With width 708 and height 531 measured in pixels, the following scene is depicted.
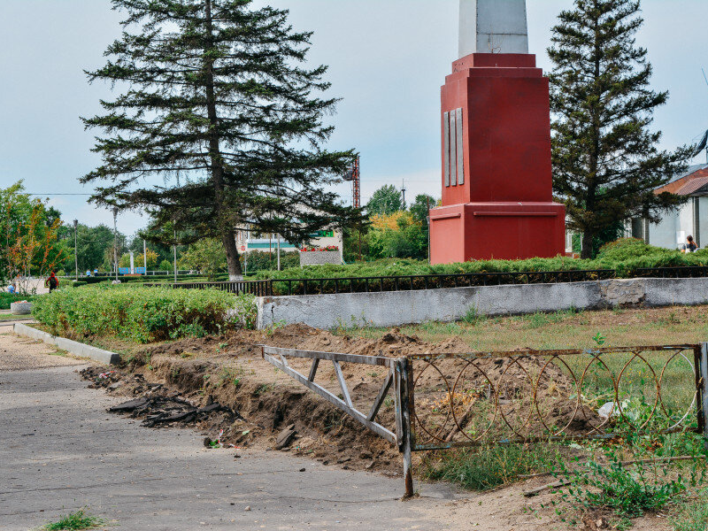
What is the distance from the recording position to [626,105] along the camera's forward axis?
35795 millimetres

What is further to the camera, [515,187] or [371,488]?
[515,187]

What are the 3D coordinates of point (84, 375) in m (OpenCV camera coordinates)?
(-4.48, 1.83, 11.34)

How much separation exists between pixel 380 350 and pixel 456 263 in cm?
717

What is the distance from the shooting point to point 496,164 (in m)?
18.9

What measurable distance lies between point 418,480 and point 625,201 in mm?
33472

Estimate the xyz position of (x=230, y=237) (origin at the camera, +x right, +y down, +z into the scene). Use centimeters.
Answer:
(-480, -108, 2655)

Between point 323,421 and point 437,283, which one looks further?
point 437,283

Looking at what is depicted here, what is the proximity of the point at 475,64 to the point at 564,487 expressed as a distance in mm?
16168

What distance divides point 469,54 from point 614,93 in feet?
63.6

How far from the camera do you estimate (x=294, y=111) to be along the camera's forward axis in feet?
90.3

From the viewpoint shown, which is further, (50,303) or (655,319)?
(50,303)

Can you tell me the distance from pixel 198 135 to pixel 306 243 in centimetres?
616

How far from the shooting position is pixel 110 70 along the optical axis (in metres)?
25.8

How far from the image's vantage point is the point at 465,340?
11.6 meters

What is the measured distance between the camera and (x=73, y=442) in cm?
694

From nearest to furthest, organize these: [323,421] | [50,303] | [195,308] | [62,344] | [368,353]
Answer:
[323,421] < [368,353] < [195,308] < [62,344] < [50,303]

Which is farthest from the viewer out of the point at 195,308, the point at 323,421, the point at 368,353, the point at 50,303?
the point at 50,303

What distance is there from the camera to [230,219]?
24646mm

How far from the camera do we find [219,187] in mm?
26601

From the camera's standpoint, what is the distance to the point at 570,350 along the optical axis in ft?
16.7

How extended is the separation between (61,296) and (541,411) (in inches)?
585

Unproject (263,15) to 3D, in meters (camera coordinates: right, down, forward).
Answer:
(-3.58, -9.87, 26.96)
